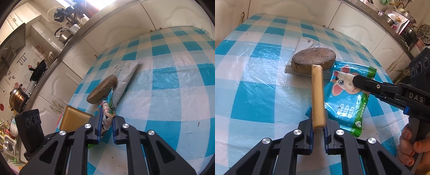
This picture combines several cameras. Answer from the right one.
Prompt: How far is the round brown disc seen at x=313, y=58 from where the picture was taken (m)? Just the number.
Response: 0.156

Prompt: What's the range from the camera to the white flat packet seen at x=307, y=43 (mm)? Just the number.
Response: 221

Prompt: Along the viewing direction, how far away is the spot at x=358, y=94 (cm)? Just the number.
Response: 14.1

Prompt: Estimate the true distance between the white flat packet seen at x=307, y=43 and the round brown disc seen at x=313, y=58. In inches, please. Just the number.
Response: 3.5

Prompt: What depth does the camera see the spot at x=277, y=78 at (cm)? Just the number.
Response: 14.2

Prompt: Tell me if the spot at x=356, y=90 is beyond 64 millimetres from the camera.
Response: yes

